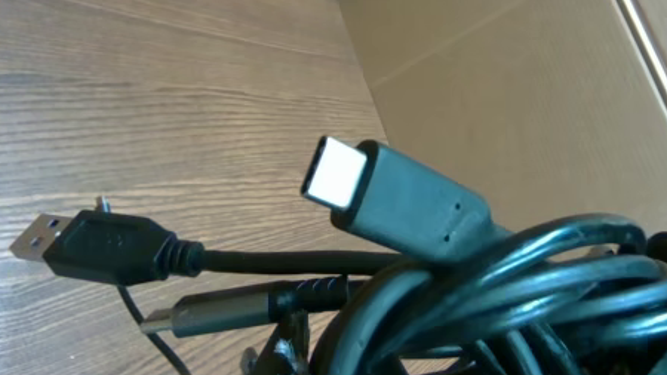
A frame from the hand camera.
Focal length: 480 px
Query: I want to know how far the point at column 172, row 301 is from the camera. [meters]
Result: 0.487
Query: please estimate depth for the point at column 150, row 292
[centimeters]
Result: 47.3
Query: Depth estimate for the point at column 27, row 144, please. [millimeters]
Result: 432
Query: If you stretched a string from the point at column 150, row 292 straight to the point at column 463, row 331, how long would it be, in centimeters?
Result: 43.8
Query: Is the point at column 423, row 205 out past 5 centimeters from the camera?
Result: yes
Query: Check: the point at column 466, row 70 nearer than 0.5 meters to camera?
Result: no
